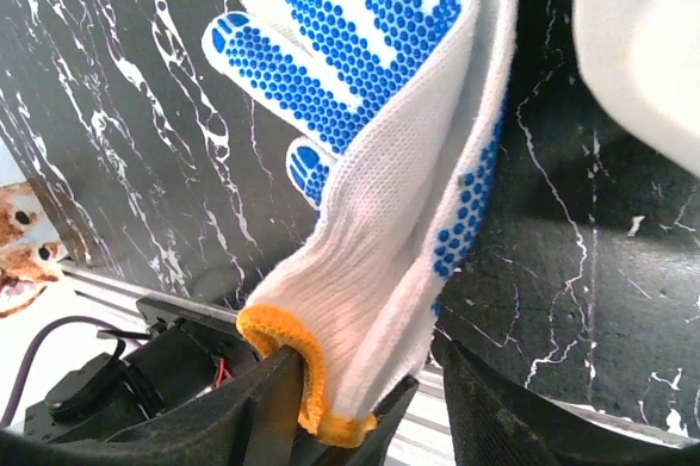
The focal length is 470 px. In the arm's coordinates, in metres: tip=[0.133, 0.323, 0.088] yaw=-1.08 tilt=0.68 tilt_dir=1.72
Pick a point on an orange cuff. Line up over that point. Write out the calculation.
Orange cuff: at (268, 327)
Going straight down, the gripper lands at: (485, 251)
Error right in the picture ≈ -0.017 m
Error up in the picture ≈ 0.018 m (measured parallel to the ground, though from here the point appears below the landing spot)
Picture right, in the arm's axes = (cos(yaw), sin(yaw)) = (cos(-1.08), sin(-1.08)) = (0.471, -0.882)
Picture up, in the arm's axes = (-sin(yaw), cos(yaw)) = (0.882, 0.471)
Move = error right × picture right + error up × picture up = -0.017 × (0.471, -0.882) + 0.018 × (0.882, 0.471) = (0.008, 0.023) m
Goal = tip + move = (0.133, 0.323) + (0.008, 0.023) = (0.141, 0.346) m
Length of the move = √(0.008² + 0.023²) = 0.024 m
Lined up before the move (within 0.02 m)? 0.024 ≥ 0.02, so no
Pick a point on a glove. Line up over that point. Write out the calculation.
Glove: at (422, 88)
Going straight down, the gripper lands at: (485, 251)
Error right in the picture ≈ -0.002 m
Error up in the picture ≈ 0.075 m
Picture right, in the arm's axes = (cos(yaw), sin(yaw)) = (cos(-1.08), sin(-1.08)) = (0.471, -0.882)
Picture up, in the arm's axes = (-sin(yaw), cos(yaw)) = (0.882, 0.471)
Move = error right × picture right + error up × picture up = -0.002 × (0.471, -0.882) + 0.075 × (0.882, 0.471) = (0.065, 0.037) m
Goal = tip + move = (0.133, 0.323) + (0.065, 0.037) = (0.198, 0.360) m
Length of the move = √(0.065² + 0.037²) = 0.075 m
Lined up before the move (within 0.02 m)? 0.075 ≥ 0.02, so no
